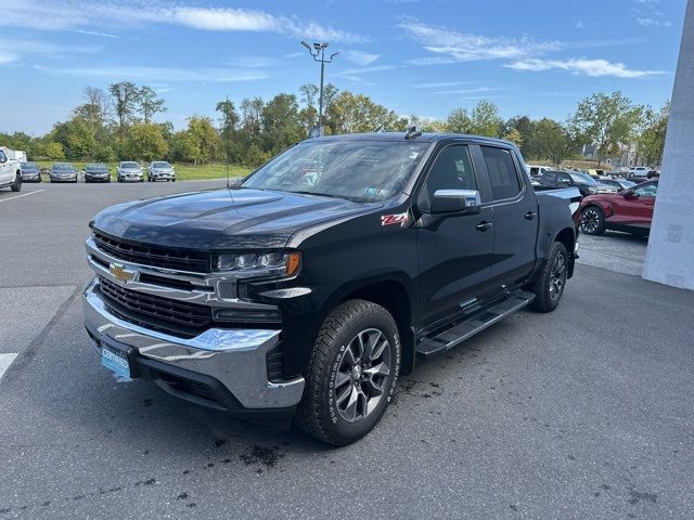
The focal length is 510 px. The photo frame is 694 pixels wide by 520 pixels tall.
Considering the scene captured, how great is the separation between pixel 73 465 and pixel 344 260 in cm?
186

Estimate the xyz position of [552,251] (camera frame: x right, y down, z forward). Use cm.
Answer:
(231, -9, 569)

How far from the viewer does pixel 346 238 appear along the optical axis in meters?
2.84

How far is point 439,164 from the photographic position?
3768 mm

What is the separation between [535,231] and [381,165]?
7.48ft

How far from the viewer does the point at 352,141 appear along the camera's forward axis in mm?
4238

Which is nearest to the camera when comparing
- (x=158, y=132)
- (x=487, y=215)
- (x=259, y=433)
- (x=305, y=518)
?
(x=305, y=518)

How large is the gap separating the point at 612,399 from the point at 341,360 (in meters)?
2.31

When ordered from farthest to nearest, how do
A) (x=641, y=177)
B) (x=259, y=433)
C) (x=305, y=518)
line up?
(x=641, y=177) > (x=259, y=433) > (x=305, y=518)

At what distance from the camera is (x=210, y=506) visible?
8.19 ft

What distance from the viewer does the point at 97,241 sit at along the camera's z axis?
10.7ft

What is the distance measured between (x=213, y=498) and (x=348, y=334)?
1.09 metres

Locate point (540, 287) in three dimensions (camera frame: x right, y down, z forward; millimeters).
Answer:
(2177, 311, 5699)

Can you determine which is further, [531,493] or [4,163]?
[4,163]

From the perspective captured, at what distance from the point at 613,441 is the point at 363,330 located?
1.78 meters

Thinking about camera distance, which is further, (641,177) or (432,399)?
(641,177)

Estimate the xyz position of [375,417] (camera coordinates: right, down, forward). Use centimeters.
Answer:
(18, 99, 320)

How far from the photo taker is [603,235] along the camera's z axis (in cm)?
1434

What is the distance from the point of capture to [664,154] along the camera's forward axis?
26.0ft

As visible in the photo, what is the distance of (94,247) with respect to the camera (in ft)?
10.7

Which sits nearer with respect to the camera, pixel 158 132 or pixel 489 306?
pixel 489 306

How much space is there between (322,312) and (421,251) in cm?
98

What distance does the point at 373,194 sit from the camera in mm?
3453
